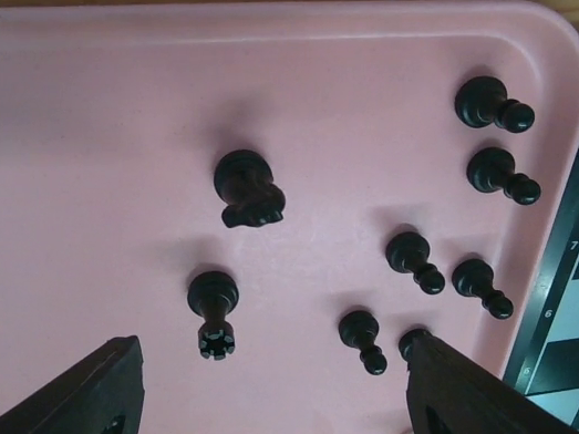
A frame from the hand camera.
Longest side of the black pawn seen at (483, 103) — how long? Report lengths in millimetres. No need to be exact. Answer in JSON. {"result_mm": 22}
